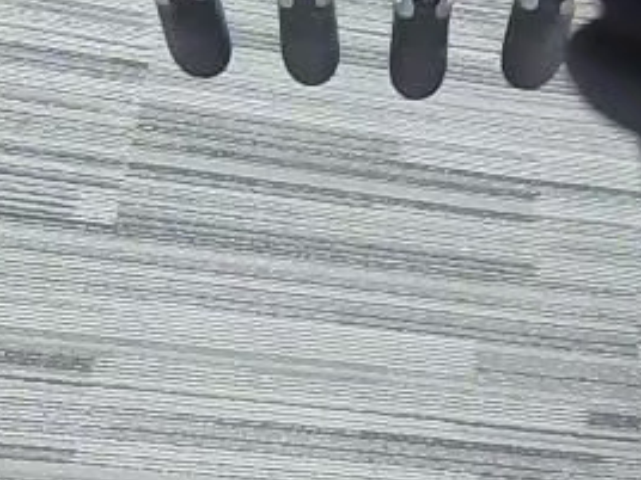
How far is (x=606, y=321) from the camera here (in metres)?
0.56

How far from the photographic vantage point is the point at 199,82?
58.0 cm

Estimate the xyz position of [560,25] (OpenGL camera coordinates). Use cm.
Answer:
(5.1, 4.5, -15.8)

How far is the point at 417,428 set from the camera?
1.704 ft

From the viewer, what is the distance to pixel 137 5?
594 mm

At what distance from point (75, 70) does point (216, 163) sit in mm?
129

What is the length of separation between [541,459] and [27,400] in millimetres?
352

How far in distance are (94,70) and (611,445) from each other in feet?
1.54

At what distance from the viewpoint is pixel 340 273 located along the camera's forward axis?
0.55 m

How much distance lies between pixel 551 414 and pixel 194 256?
0.28 meters

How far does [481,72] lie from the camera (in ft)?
2.03

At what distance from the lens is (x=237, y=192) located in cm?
55.5

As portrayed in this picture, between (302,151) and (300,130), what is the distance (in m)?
0.02

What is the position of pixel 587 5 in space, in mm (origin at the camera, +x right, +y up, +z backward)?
(54, 47, -152)

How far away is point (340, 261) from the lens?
549 millimetres

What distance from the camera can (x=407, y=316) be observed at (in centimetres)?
54.2

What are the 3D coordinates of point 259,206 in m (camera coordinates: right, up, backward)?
(-0.045, 0.024, -0.554)

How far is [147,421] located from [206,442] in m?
0.04
